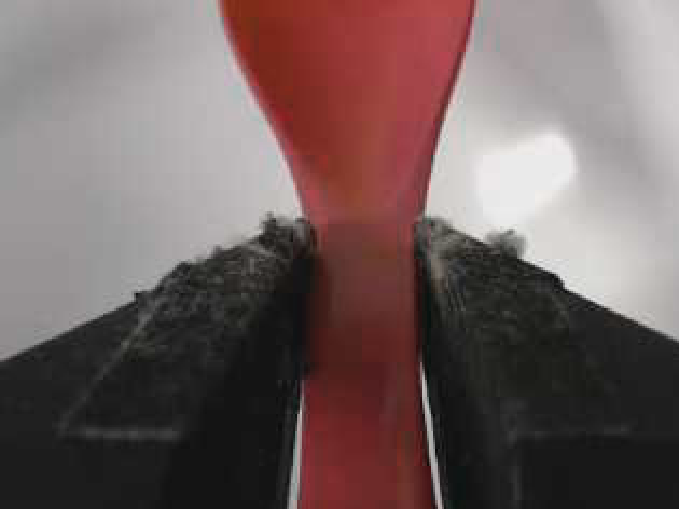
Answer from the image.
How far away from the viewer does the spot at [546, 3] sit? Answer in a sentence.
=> The z-distance from the camera to the spot at [546, 3] is 0.220m.
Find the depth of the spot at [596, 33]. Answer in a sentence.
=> Measured from the camera, the spot at [596, 33] is 0.215m away.
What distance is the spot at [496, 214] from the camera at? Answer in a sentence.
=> The spot at [496, 214] appears at a camera distance of 0.234m.
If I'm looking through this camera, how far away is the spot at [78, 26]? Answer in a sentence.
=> The camera is separated from the spot at [78, 26] by 0.228m.
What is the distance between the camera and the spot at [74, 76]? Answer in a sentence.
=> The spot at [74, 76] sits 0.232m from the camera.
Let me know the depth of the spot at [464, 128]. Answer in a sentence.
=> Seen from the camera, the spot at [464, 128] lies at a depth of 0.234m.
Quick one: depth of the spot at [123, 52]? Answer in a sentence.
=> Relative to the camera, the spot at [123, 52] sits at a depth of 0.235m.
